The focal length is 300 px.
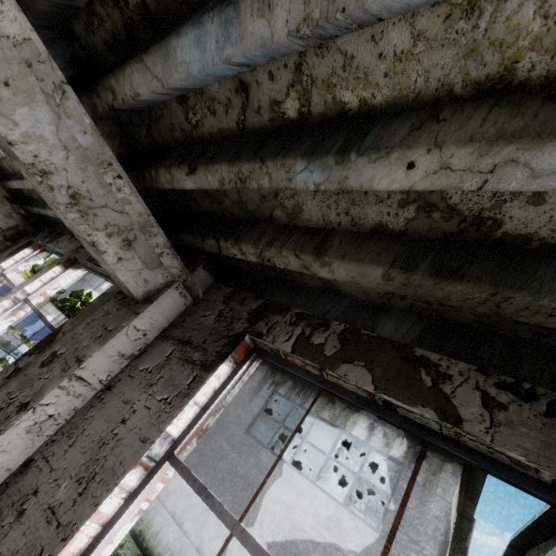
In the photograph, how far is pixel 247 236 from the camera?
194 cm

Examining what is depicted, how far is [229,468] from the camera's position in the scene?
1122 cm

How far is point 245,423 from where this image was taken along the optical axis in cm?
1239

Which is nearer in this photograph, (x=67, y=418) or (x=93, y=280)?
(x=67, y=418)

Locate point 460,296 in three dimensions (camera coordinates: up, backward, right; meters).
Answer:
(-0.07, -1.21, 0.73)

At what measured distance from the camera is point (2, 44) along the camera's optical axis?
1441 mm

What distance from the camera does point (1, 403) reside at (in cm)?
191

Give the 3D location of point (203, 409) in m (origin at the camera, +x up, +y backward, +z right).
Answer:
(-0.81, -1.83, -0.46)

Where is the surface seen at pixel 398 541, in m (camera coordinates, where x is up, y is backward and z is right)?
(-7.33, -8.35, 3.33)

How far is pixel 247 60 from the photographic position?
45.0 inches

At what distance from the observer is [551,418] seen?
3.86 ft

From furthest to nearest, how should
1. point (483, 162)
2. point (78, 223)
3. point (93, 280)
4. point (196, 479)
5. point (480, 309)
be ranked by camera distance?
1. point (93, 280)
2. point (78, 223)
3. point (196, 479)
4. point (480, 309)
5. point (483, 162)

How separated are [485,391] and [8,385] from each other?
2860 mm

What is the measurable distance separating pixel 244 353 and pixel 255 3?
176 cm

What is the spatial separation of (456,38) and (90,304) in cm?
342

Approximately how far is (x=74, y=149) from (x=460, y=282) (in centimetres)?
212

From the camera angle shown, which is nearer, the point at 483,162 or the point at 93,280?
the point at 483,162

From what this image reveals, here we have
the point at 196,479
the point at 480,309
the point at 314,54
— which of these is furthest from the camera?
the point at 196,479

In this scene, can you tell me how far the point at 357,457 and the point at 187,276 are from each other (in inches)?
804

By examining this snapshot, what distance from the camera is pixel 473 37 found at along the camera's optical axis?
0.83m

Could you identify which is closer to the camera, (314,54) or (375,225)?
(314,54)

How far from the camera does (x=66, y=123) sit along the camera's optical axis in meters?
1.67

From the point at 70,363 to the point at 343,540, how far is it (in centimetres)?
1028
